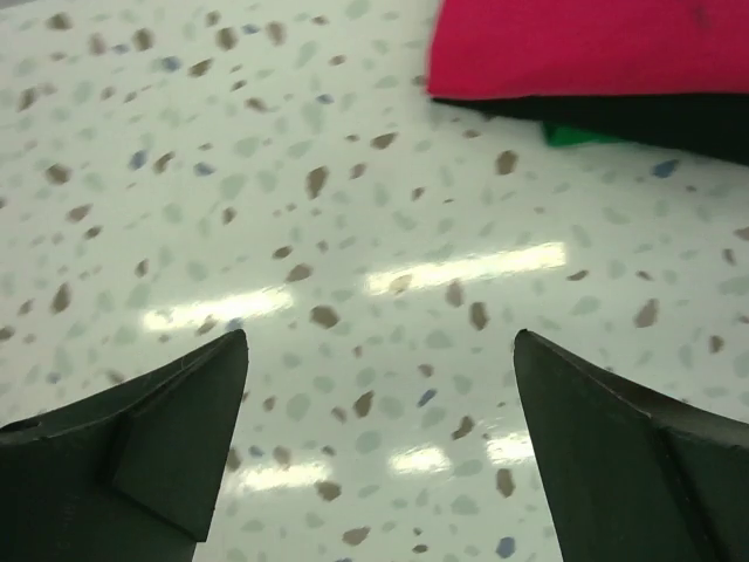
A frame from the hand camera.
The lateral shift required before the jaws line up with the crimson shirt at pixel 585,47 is 11.5 centimeters right.
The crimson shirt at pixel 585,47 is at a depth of 25.7 centimeters.
